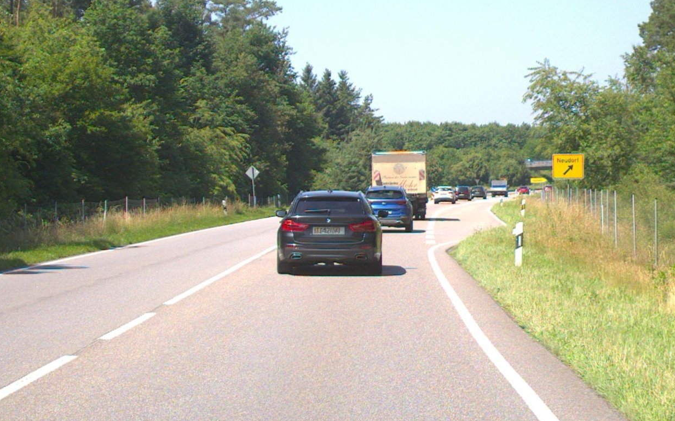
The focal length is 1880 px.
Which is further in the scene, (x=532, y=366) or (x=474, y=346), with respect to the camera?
(x=474, y=346)

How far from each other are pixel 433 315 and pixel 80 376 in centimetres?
802

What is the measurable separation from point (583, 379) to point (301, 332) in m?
5.22

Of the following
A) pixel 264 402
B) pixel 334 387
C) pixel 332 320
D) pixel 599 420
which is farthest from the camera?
pixel 332 320

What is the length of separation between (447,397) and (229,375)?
222 cm

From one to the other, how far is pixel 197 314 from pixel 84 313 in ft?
4.44

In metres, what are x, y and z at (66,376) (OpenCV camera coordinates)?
(-2.17, 1.32, 15.11)

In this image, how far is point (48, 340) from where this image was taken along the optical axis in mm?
18695

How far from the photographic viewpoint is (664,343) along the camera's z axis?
1749 centimetres

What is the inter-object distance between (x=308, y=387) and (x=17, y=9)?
46577mm

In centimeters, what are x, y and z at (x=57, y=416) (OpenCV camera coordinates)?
(-186, 136, 1252)

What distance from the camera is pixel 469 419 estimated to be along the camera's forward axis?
40.9ft

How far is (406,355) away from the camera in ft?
56.5

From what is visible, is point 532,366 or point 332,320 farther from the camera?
point 332,320

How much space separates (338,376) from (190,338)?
4.08 metres

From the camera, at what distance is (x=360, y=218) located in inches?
1250

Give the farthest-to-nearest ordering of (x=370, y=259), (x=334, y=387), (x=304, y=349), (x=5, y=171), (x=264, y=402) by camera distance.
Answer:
(x=5, y=171), (x=370, y=259), (x=304, y=349), (x=334, y=387), (x=264, y=402)

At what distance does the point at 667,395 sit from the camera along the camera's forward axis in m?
12.8

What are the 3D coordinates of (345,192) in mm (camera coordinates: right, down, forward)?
(144, -316, 32354)

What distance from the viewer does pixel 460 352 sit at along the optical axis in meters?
17.4

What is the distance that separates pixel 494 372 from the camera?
15693mm

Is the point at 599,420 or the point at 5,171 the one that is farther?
the point at 5,171

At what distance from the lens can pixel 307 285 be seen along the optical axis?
29402 mm
